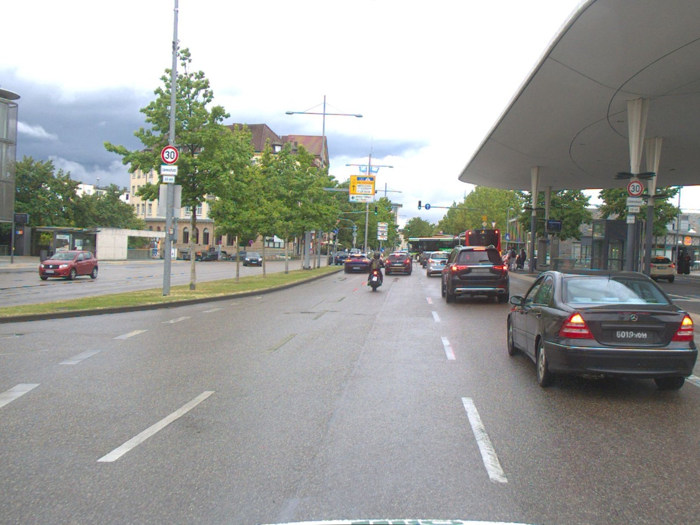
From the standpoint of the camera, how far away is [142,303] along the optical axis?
20.6 m

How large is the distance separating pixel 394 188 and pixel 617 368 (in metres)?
45.6

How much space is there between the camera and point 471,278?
22.1 m

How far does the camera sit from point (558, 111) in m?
30.7

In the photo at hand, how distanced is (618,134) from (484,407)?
3048 centimetres

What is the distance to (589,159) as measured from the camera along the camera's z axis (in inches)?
1711

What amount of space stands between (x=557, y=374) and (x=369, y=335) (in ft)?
21.9

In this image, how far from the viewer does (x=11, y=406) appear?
24.0 feet

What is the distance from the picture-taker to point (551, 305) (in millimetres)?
8440

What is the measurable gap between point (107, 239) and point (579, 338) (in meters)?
69.5

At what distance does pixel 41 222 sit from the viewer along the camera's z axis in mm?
76442

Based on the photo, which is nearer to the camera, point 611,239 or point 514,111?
point 514,111

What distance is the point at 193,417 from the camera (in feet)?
23.1

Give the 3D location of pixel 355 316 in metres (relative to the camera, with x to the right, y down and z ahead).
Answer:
(0.13, 1.33, 18.32)

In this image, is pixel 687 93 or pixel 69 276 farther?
pixel 69 276

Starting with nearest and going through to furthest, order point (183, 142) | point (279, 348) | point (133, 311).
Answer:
point (279, 348) → point (133, 311) → point (183, 142)

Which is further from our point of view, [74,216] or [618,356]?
[74,216]

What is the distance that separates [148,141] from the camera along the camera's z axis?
25810 millimetres

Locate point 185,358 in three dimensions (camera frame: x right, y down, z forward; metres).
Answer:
(-2.50, 1.39, 10.85)

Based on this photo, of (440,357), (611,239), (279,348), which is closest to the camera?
(440,357)

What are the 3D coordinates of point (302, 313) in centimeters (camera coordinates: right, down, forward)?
(-128, 131, 1890)

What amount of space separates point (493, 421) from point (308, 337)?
726 cm

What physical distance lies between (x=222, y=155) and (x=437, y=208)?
4885cm
